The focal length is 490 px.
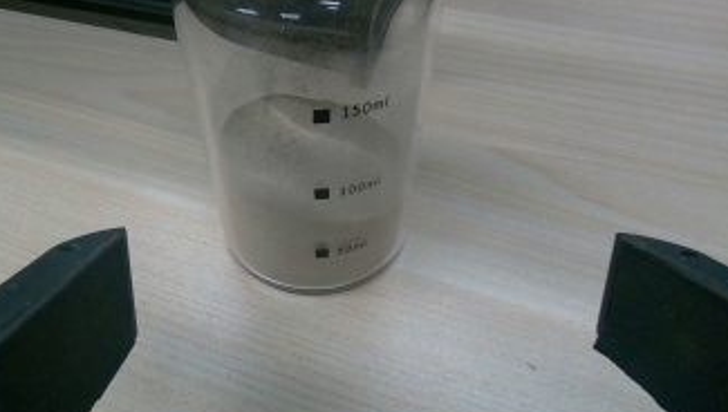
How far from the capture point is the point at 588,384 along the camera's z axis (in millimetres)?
156

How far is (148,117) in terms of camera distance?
21.6cm

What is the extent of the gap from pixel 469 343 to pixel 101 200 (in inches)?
5.79

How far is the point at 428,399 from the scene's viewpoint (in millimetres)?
148

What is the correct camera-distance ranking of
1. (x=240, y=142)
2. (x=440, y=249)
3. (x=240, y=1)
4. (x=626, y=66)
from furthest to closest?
(x=626, y=66)
(x=440, y=249)
(x=240, y=142)
(x=240, y=1)

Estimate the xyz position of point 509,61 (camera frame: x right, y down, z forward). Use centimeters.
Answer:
(7.8, -7.9, 27.3)

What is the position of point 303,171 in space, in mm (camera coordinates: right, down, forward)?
(-17, -10, 137)

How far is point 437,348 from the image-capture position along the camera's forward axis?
160 millimetres

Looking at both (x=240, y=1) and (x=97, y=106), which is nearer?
(x=240, y=1)

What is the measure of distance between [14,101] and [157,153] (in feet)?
0.259

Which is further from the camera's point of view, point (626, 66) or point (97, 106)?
point (626, 66)

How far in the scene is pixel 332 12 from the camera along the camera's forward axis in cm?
11.0

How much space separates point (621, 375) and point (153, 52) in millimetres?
248

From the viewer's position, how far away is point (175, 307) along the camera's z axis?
16.0 cm

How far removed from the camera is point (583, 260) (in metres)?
0.188

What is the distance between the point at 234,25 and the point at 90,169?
0.390ft

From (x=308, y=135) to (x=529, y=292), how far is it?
0.328 feet

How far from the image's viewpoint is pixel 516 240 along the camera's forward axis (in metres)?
0.192

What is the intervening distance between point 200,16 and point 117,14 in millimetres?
191

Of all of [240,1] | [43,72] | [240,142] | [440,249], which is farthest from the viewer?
[43,72]

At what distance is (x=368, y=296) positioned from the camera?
170 millimetres

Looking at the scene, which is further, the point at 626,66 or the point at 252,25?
the point at 626,66

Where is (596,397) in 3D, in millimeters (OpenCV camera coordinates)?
(70, 58, 153)
